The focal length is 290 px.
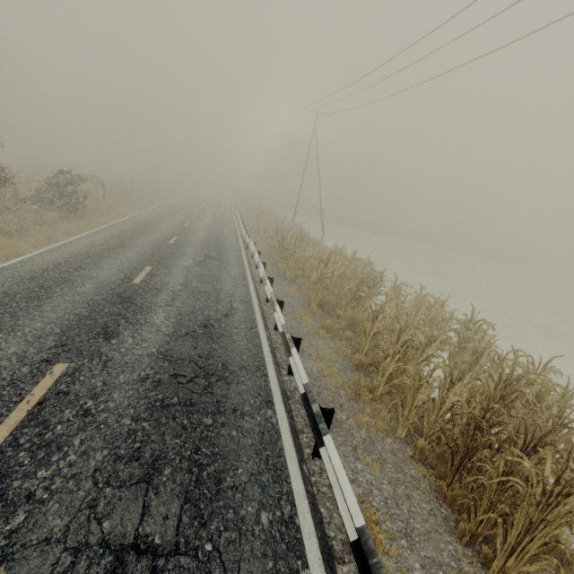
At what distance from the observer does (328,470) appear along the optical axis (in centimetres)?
334

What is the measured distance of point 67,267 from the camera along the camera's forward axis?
28.8 feet

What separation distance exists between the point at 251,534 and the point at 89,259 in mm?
9907

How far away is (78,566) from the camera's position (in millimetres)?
2525

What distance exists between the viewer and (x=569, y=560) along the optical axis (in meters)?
3.48

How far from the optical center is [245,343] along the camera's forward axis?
6781mm

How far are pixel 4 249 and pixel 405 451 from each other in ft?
42.7

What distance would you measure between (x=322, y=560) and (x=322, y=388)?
3.12 meters

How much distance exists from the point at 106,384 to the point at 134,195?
92.5ft

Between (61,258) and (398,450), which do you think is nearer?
(398,450)

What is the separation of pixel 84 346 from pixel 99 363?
645mm

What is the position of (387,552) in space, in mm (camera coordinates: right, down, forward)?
(1160, 3086, 3330)

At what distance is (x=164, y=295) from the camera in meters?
8.18

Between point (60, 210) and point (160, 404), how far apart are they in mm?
16964

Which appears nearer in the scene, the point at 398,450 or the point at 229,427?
the point at 229,427

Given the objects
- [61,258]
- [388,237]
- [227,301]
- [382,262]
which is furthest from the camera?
[388,237]

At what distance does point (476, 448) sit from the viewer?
4.10m

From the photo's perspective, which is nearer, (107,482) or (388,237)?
(107,482)

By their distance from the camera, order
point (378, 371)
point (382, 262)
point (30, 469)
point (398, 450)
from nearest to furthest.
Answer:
1. point (30, 469)
2. point (398, 450)
3. point (378, 371)
4. point (382, 262)

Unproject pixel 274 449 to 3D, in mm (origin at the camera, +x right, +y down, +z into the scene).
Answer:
(-176, 2368, 4176)

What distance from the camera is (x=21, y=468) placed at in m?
3.17
